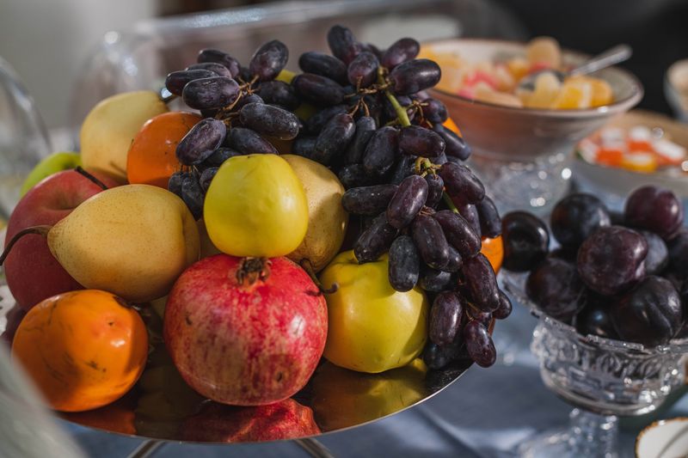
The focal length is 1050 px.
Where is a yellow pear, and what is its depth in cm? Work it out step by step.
Location: (128, 241)
Opposite edges: (49, 247), (197, 238)
Size in pixels = √((197 - 49)² + (247 - 238)²) = 148 px
True size ≈ 7.9 cm
Depth = focal length · true size / size in pixels = 1050 · 7.9 / 148 = 56.0 cm
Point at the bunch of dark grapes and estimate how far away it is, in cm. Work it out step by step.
Location: (367, 162)
Opposite edges: (202, 51), (509, 302)
Size in pixels = √((509 - 202)² + (302 - 51)²) = 397 px
True size ≈ 21.9 cm
Depth = focal length · true size / size in pixels = 1050 · 21.9 / 397 = 57.9 cm
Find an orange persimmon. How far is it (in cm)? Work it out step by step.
Location: (81, 348)
Opposite edges: (12, 351), (146, 346)
Size in pixels = √((146 - 12)² + (351 - 346)²) = 134 px
True size ≈ 6.7 cm
Depth = focal length · true size / size in pixels = 1050 · 6.7 / 134 = 52.5 cm
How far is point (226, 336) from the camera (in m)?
0.52
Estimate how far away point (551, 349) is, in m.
0.70
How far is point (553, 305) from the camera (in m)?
0.67
